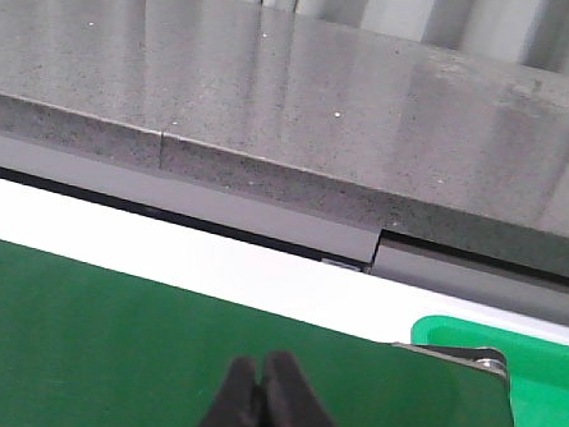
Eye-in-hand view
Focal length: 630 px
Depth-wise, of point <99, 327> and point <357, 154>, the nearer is point <99, 327>.
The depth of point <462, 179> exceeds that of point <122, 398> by 11 in.
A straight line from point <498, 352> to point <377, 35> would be 29 in long.
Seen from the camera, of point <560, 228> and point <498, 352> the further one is point <560, 228>.
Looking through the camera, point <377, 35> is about 42 in away.
